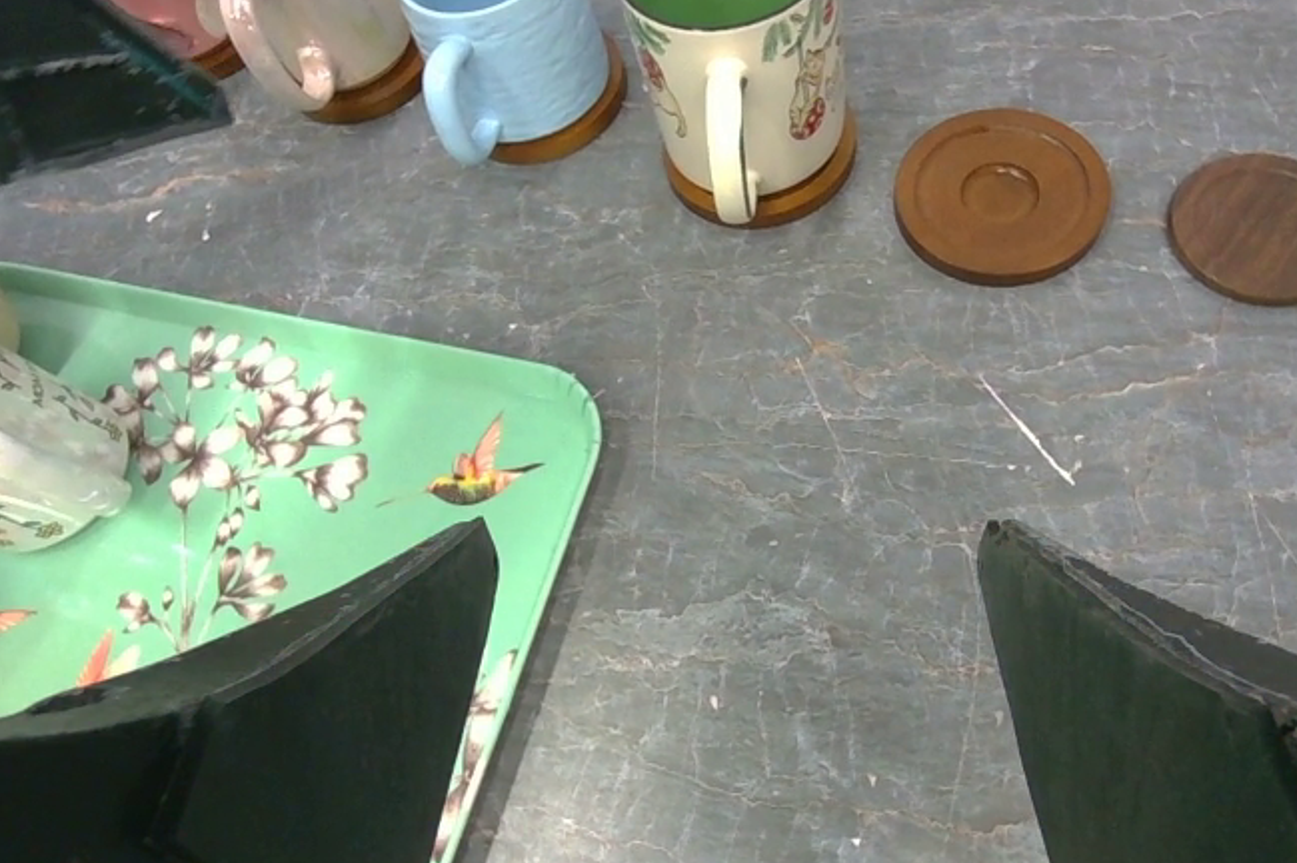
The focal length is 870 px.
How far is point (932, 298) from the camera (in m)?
0.439
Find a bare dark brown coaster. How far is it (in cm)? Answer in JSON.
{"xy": [1004, 186], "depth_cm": 45.4}
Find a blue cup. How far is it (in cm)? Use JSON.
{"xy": [502, 22], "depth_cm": 43.6}
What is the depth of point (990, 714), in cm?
35.4
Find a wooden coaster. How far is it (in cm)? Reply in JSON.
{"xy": [1262, 216], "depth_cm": 42.7}
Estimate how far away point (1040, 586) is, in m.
0.120
